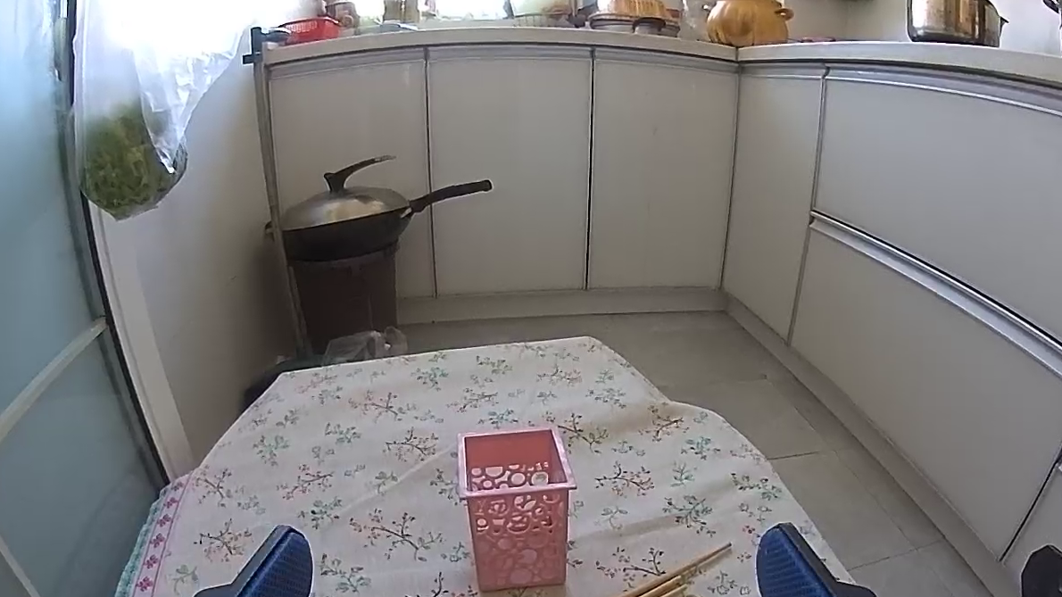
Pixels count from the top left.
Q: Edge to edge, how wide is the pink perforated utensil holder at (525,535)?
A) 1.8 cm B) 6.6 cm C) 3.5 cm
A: B) 6.6 cm
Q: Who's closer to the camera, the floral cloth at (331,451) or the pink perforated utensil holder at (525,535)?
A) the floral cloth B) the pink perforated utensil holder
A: B) the pink perforated utensil holder
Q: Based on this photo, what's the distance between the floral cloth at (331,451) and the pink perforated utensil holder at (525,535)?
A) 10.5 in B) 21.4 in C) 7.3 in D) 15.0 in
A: A) 10.5 in
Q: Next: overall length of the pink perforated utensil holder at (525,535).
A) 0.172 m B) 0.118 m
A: B) 0.118 m
